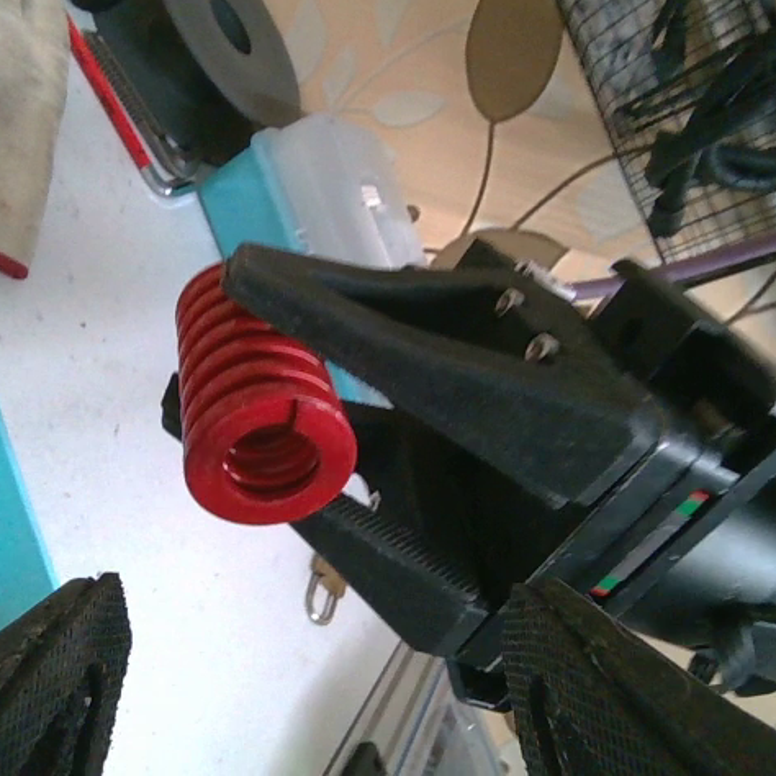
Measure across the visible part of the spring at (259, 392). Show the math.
Physical span ~ 2.7 cm
Endpoints: (180, 397), (332, 389)
Span in the image = sqrt((332 - 180)**2 + (397 - 389)**2) = 152 px
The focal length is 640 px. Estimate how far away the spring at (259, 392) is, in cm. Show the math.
Depth = focal length * physical span / span in the image = 640 * 2.7 / 152 = 11.4 cm
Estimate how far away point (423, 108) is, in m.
0.572
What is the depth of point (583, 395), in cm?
10.9
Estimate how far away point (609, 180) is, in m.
0.520
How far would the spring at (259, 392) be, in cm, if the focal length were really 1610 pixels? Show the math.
Depth = focal length * physical span / span in the image = 1610 * 2.7 / 152 = 28.6 cm
